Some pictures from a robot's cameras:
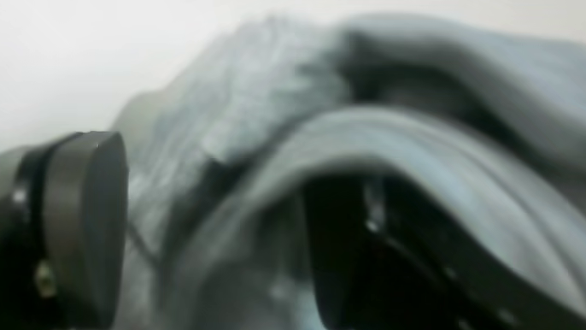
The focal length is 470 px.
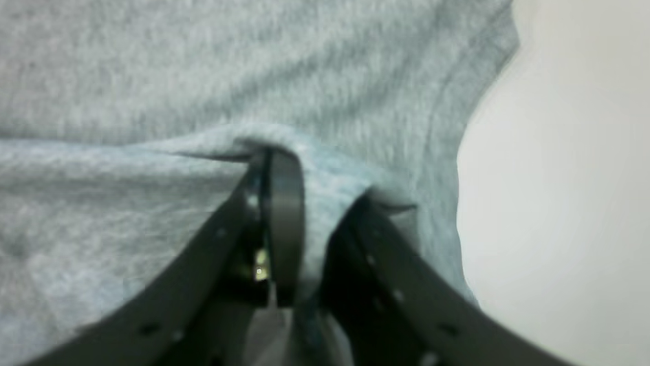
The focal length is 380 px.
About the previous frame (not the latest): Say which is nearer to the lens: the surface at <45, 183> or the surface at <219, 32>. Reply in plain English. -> Out of the surface at <45, 183> and the surface at <219, 32>, closest to the camera is the surface at <45, 183>.
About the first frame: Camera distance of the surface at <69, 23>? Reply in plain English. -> The image puts the surface at <69, 23> at a depth of 15.3 centimetres.
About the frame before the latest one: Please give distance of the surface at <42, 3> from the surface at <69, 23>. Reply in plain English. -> The vector from the surface at <42, 3> to the surface at <69, 23> has a length of 1.0 centimetres.
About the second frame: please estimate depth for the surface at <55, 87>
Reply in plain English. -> The depth of the surface at <55, 87> is 17.4 centimetres.
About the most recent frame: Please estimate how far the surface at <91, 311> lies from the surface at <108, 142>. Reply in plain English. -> The surface at <108, 142> lies at a distance from the surface at <91, 311> of about 7.2 centimetres.
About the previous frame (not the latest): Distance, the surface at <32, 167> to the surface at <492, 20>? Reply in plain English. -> A straight line from the surface at <32, 167> to the surface at <492, 20> would be 18.6 centimetres long.
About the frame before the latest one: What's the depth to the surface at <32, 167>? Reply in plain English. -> Relative to the camera, the surface at <32, 167> sits at a depth of 8.0 centimetres.
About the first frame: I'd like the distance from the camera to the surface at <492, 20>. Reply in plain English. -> The surface at <492, 20> sits 20.3 centimetres from the camera.
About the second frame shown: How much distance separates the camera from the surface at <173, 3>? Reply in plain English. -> From where the picture was taken, the surface at <173, 3> is about 18.3 centimetres away.
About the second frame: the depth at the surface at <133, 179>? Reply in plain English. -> The distance between the camera and the surface at <133, 179> comes out to 15.2 centimetres.
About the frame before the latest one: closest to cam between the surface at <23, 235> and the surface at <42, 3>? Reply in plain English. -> Looking at the surface at <23, 235> and the surface at <42, 3>, what sits nearer the lens is the surface at <23, 235>.
